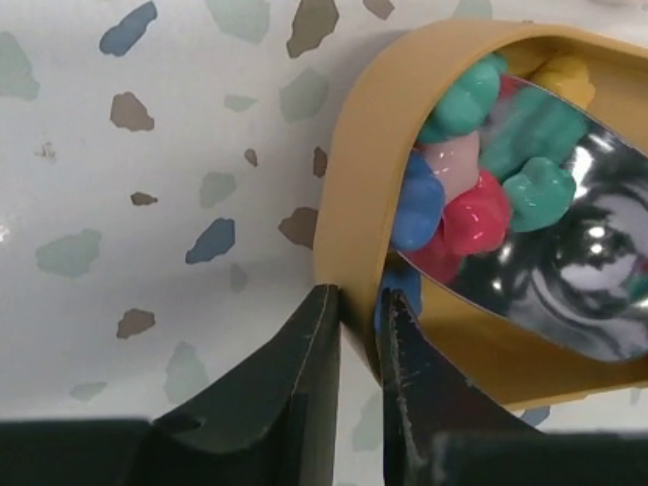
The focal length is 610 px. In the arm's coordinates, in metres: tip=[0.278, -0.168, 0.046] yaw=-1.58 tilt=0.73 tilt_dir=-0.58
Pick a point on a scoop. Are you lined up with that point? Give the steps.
Scoop: pixel (591, 281)
Spot straight below the gripper: (312, 255)
Offset right in the picture ≈ 0.071 m
Offset up in the picture ≈ -0.006 m
Picture right, in the arm's axes = (cos(yaw), sin(yaw)) = (cos(-1.58), sin(-1.58)) = (-0.009, -1.000)
Picture up, in the arm's axes = (-sin(yaw), cos(yaw)) = (1.000, -0.009)
Move = offset right · picture right + offset up · picture up = 0.071 · (-0.009, -1.000) + (-0.006) · (1.000, -0.009) = (-0.007, -0.071) m
Target = tip + move = (0.278, -0.168) + (-0.007, -0.071) = (0.271, -0.239) m
Distance to move = √((-0.007)² + (-0.071)²) = 0.071 m
Lined up (within 0.02 m)? 0.071 ≥ 0.02, so no
